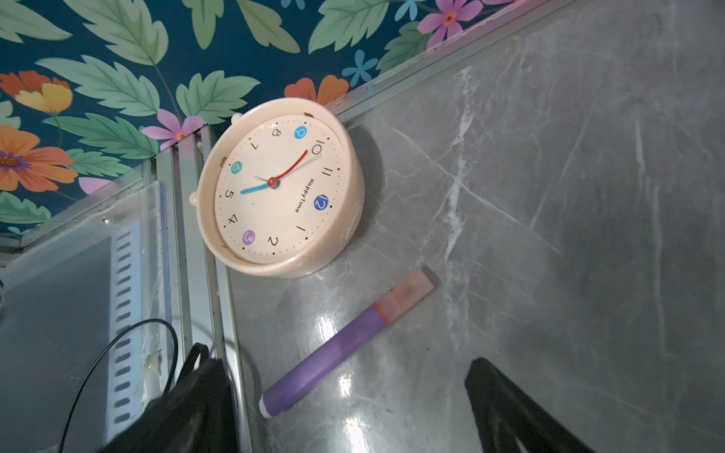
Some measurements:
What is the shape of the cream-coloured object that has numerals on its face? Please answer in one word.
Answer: Round
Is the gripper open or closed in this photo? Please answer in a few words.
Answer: It is open
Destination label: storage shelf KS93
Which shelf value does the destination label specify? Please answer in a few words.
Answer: KS93
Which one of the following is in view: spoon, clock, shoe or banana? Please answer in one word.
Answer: Clock
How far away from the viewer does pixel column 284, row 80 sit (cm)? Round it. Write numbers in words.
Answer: twenty-five centimetres
